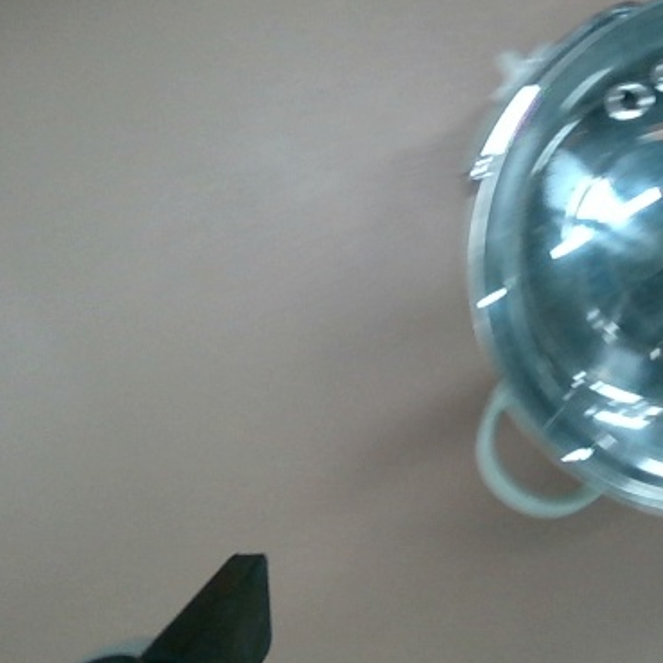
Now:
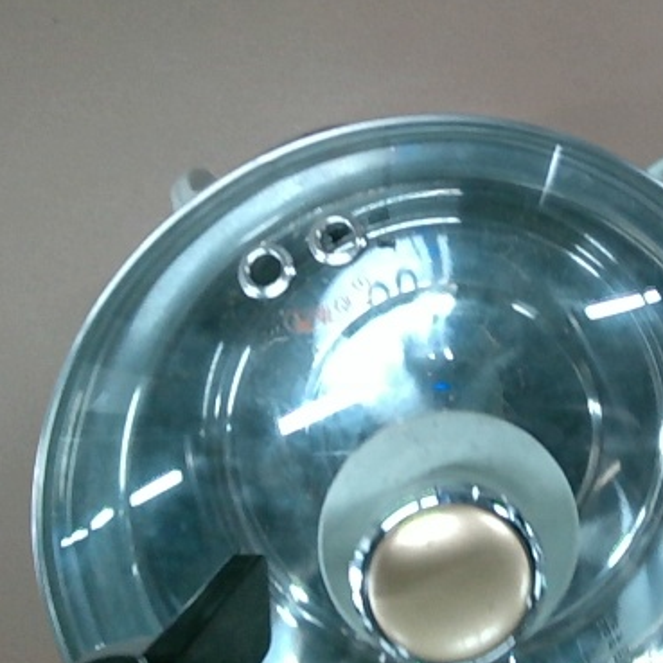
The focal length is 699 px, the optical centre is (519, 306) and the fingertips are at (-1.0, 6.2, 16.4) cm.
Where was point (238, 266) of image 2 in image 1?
[604, 100]
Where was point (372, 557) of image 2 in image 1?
out of view
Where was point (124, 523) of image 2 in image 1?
[528, 285]
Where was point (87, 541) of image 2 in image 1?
[506, 297]
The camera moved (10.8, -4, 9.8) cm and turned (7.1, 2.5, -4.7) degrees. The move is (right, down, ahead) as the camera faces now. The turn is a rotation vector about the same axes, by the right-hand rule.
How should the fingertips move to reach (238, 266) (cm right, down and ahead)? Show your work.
Match in image 1: (604, 100)
Lens distortion: small
Without the rotation = (604, 100) rotated by (-7.1, -2.5, 4.7) degrees = (584, 198)
Disparity in x = 584 − 238 = 346 px
Pixels from centre = 584 − 519 = 65 px
Depth = (focal length × move right − pixels from centre × move ahead) / disparity = (699 × 10.8 − 65 × 9.8) / 346 = (7549.2 − 637) / 346 = 6912.2 / 346 = 20.0 cm
Right of the camera = (x − centre x) × depth / focal length = (238 − 519) × 20.0 / 699 = -8.0 cm
Down from the camera = (y − centre y) × depth / focal length = (266 − 306) × 20.0 / 699 = -1.1 cm
From the fingertips = (right, down, depth) − fingertips = (-8.0, -1.1, 20.0) − (-1.0, 6.2, 16.4) = (-7.0, -7.3, 3.6) cm
Between the fingers? no
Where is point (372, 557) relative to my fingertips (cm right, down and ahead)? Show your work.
Match in image 1: out of view, so can't triangulate
Depth by eye ≈ 15.7 cm
Right of the camera = (x − centre x) × depth / focal length = (372 − 519) × 15.7 / 699 = -3.3 cm
Down from the camera = (y − centre y) × depth / focal length = (557 − 306) × 15.7 / 699 = 5.6 cm
From the fingertips = (right, down, depth) − fingertips = (-3.3, 5.6, 15.7) − (-1.0, 6.2, 16.4) = (-2.3, -0.6, -0.7) cm
Between the fingers? maybe
